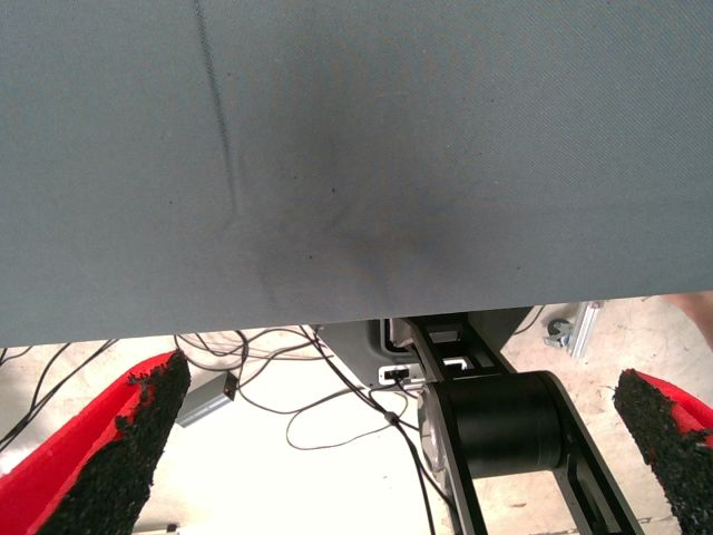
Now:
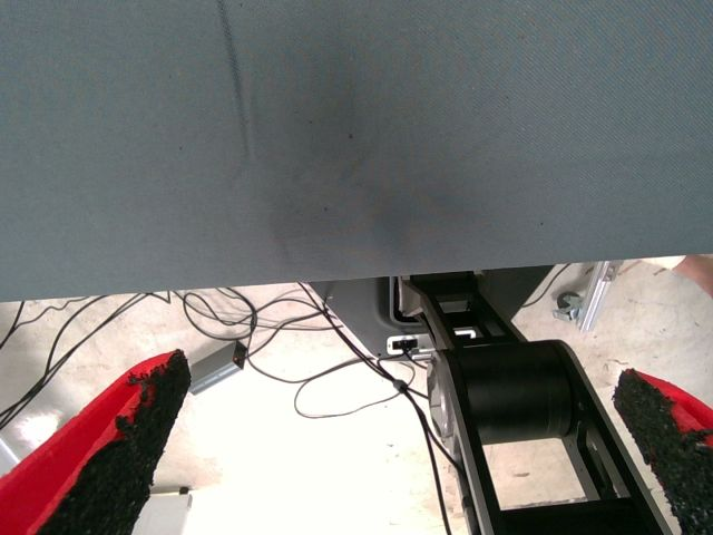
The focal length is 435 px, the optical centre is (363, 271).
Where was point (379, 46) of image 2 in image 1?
[358, 109]
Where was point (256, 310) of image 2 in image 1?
[248, 340]
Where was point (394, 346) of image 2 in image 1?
[386, 376]
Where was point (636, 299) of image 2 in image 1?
[626, 325]
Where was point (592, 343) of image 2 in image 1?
[583, 370]
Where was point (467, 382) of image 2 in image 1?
[456, 416]
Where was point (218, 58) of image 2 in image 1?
[208, 121]
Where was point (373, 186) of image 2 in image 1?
[356, 236]
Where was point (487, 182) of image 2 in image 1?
[464, 230]
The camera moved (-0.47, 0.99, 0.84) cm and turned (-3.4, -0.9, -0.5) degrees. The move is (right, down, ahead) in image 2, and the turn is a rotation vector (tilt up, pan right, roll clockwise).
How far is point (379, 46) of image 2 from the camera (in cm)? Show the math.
Match in image 1: (358, 109)
Lens distortion: small
Without the rotation = (358, 109) rotated by (3.4, 0.9, 0.5) degrees = (366, 79)
Disparity in y = 79 - 46 = 33 px
Pixels from centre = 79 - 271 = -192 px
Depth = (focal length * move down - pixels from centre * move ahead) / disparity = (435 * 0.99 - (-192) * 0.84) / 33 = (430.65 - (-161.28)) / 33 = 591.93 / 33 = 17.9 cm
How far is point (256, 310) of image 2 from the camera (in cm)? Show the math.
Match in image 1: (248, 340)
Lens distortion: small
Without the rotation = (248, 340) rotated by (3.4, 0.9, 0.5) degrees = (256, 313)
Disparity in y = 313 - 310 = 3 px, too small to triangulate
Depth by eye ~ 131.4 cm
